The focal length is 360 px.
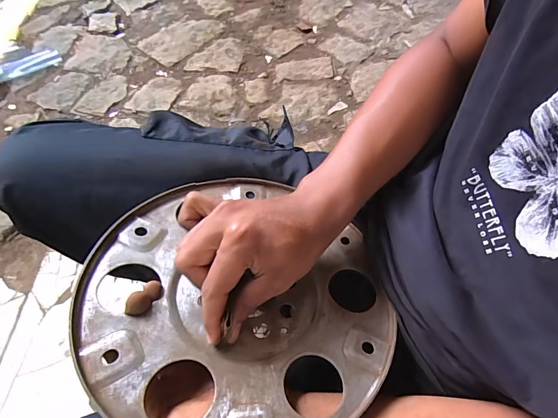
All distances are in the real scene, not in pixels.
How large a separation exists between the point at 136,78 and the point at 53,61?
11.40 inches

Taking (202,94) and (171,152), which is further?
(202,94)

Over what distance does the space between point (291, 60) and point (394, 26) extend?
37.8 cm

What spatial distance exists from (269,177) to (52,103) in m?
1.026

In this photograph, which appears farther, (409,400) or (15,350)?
(15,350)

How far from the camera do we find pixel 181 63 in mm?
1232

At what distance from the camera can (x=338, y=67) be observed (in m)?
1.139

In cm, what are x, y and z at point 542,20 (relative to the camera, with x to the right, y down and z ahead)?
(16.4, -11.8, 21.0)

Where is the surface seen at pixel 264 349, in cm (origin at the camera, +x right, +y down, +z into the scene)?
(-1.1, 11.7, 29.5)

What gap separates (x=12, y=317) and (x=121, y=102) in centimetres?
65.0

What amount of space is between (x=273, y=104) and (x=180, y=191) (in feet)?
2.499

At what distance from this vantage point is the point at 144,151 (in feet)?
1.304

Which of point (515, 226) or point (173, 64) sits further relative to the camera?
point (173, 64)

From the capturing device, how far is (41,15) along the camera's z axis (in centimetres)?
137.8

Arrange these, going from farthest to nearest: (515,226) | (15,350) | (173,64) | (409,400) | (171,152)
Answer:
(173,64) → (15,350) → (171,152) → (409,400) → (515,226)

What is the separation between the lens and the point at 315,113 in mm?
1052

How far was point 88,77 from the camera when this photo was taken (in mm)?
1220

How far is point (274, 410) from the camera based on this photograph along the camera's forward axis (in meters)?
0.260

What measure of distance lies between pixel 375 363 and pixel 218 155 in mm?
270

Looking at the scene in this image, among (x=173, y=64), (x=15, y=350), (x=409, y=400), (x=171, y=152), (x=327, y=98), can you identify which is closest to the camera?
(x=409, y=400)

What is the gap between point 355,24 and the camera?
1.247 meters

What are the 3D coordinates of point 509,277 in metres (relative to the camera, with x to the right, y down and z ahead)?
(0.179, 0.053, 0.258)

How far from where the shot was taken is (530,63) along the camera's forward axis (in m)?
0.222
